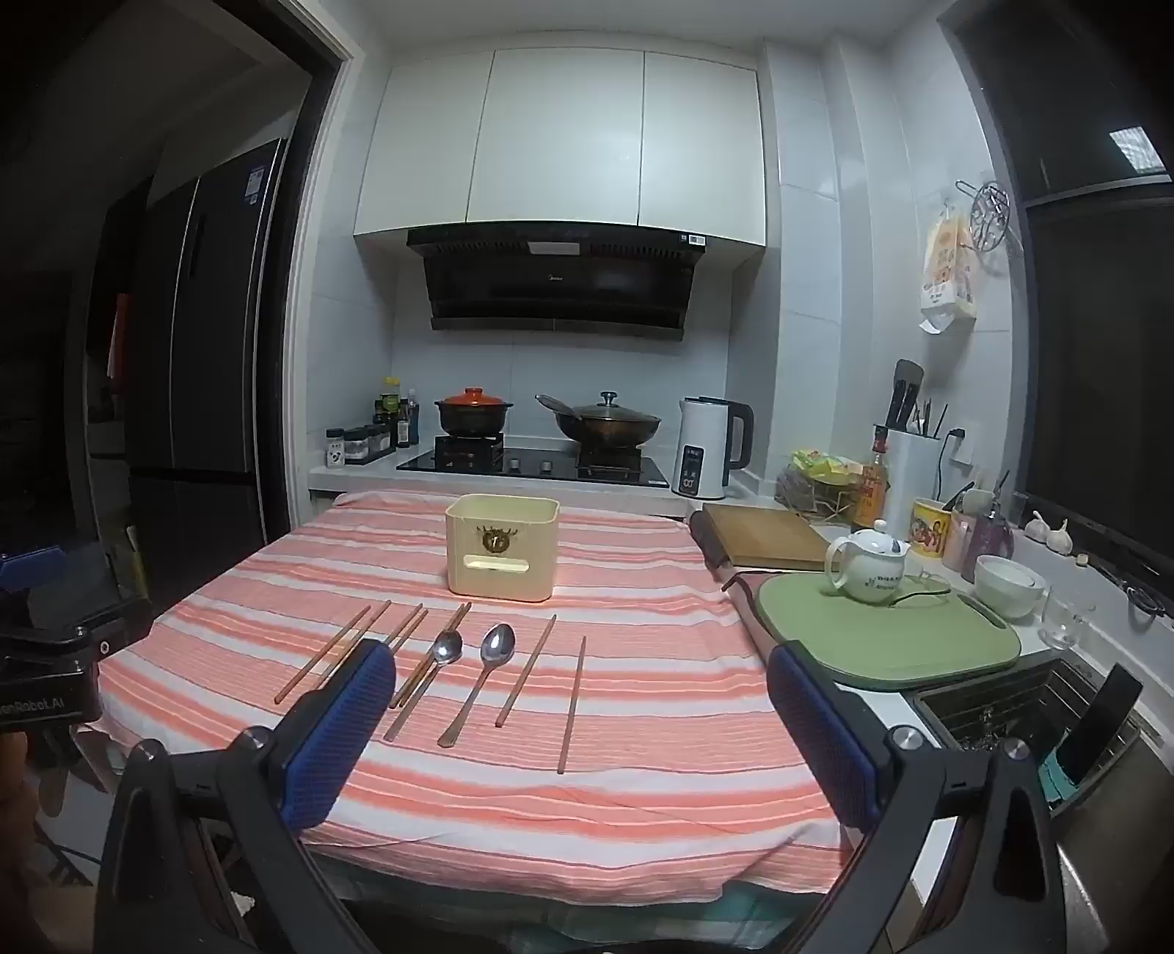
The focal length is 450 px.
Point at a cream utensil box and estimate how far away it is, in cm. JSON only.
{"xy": [503, 541], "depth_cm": 63.1}
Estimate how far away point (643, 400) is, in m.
1.587
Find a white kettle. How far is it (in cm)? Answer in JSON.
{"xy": [870, 574], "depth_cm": 50.3}
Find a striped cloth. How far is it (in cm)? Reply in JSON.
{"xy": [687, 789], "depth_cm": 32.6}
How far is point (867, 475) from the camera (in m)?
0.839
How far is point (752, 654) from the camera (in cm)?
52.2
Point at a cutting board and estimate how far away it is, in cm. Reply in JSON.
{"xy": [756, 534], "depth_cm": 76.6}
